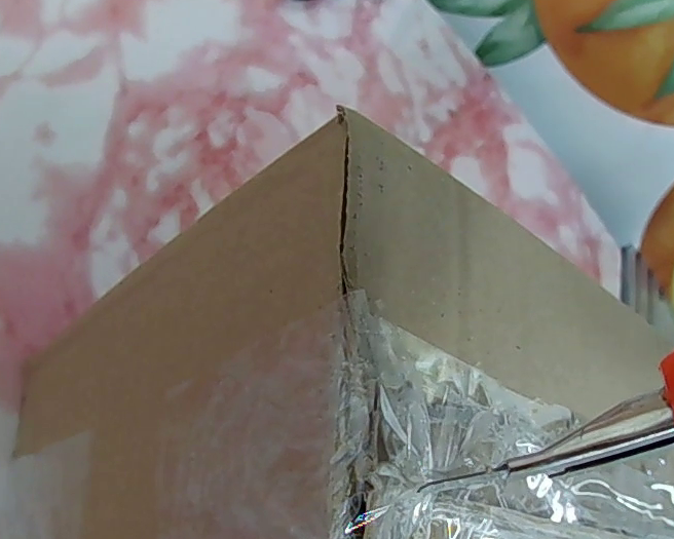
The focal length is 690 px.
Seen from the camera, which is farther off, the spot at (62, 222) or the spot at (252, 274)? Answer in a sentence.
Seen from the camera, of the spot at (62, 222) and the spot at (252, 274) the further one is the spot at (62, 222).
How much is the distance from the spot at (431, 94) to the spot at (546, 99), in centimeters? Round it. Answer in a sentence.
From the spot at (431, 94) to the spot at (546, 99) it is 20 cm.
How far away does the spot at (160, 226) sit from the point where this was shot, in centimeters? Round it. Answer in a sentence.
The spot at (160, 226) lies at roughly 29 cm from the camera.
I want the one farther from the camera, the spot at (546, 99) or the spot at (195, 396). Answer in a sentence.
Between the spot at (546, 99) and the spot at (195, 396), the greater distance from the camera belongs to the spot at (546, 99).
What is the distance between the camera and the spot at (215, 323), in centimeters? Round it. Answer in a sentence.
The estimated depth of the spot at (215, 323) from the camera is 13 cm.
I'd like the distance from the camera to the spot at (431, 94). Measure in centimeters. Round it. Answer in a sentence.
The depth at the spot at (431, 94) is 50 cm.
What's the length of the vector from the spot at (215, 323) to the spot at (160, 226), in centimeters? Round it. Answer in a sentence.
The spot at (160, 226) lies at a distance from the spot at (215, 323) of about 17 cm.
need distance the spot at (62, 222) to the spot at (252, 274)
Measure in centimeters. Round it. Answer in a sentence.
The spot at (62, 222) and the spot at (252, 274) are 16 cm apart.
